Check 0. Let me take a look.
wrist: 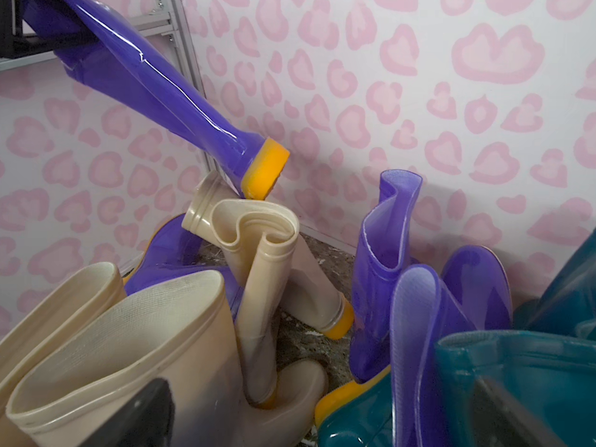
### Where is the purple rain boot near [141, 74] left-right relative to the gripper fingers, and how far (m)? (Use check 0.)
0.162 metres to the left

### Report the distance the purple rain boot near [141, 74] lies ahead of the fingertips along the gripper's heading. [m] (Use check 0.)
0.246 metres

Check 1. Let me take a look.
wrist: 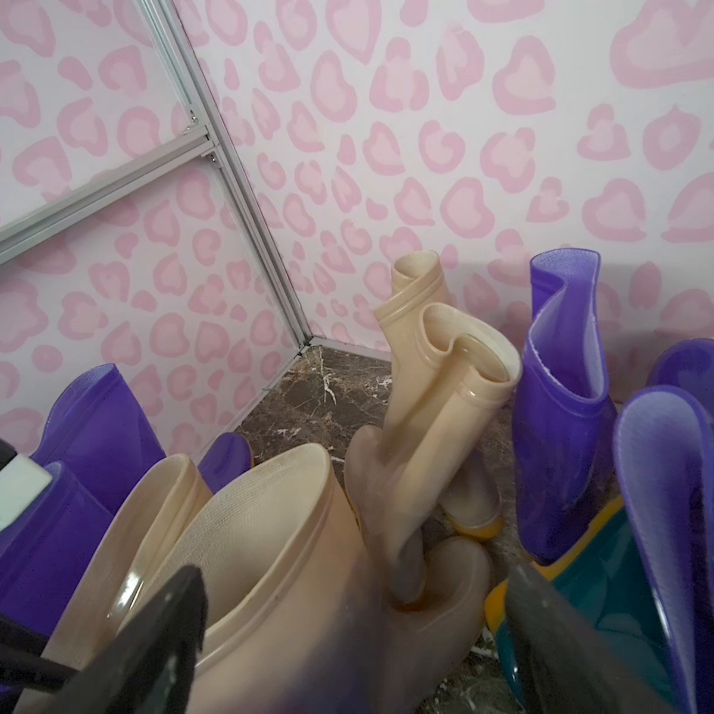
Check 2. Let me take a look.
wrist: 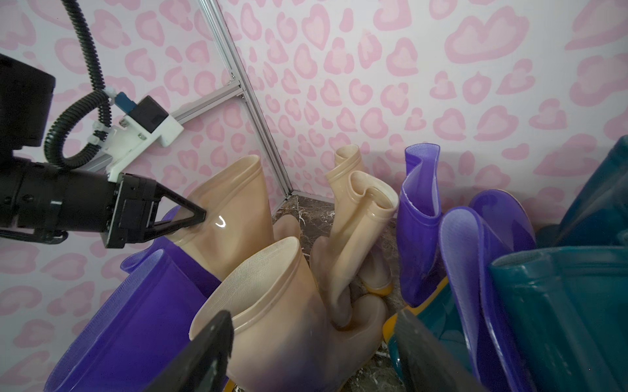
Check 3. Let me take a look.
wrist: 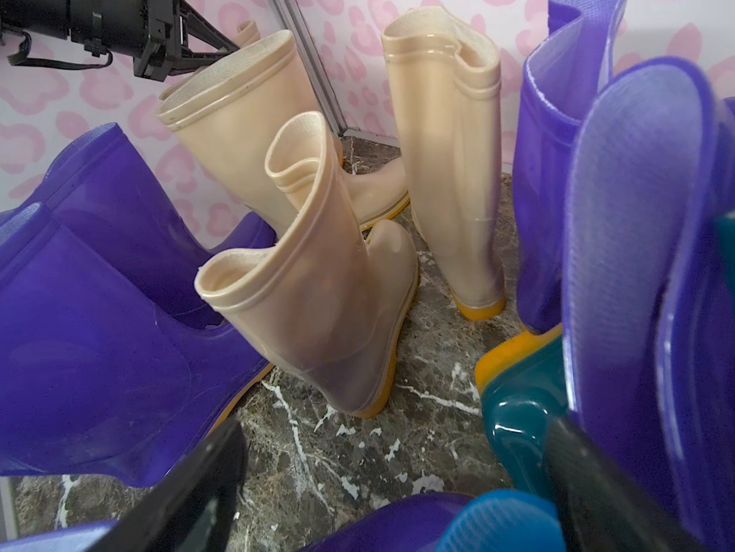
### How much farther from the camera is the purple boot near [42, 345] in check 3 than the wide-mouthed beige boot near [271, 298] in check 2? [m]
0.042 metres

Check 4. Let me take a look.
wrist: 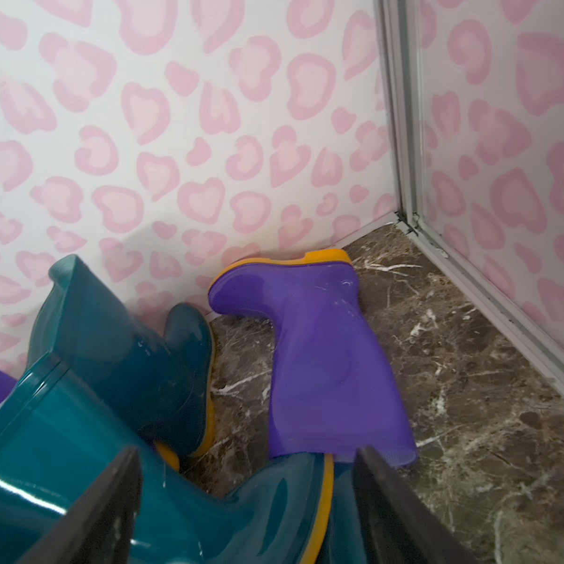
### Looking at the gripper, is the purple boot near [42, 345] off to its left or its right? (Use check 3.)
Left

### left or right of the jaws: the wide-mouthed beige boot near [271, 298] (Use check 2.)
Left

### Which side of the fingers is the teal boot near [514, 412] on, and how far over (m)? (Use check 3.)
0.097 metres to the right

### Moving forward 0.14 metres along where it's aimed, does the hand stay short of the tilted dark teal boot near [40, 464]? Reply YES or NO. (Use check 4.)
NO

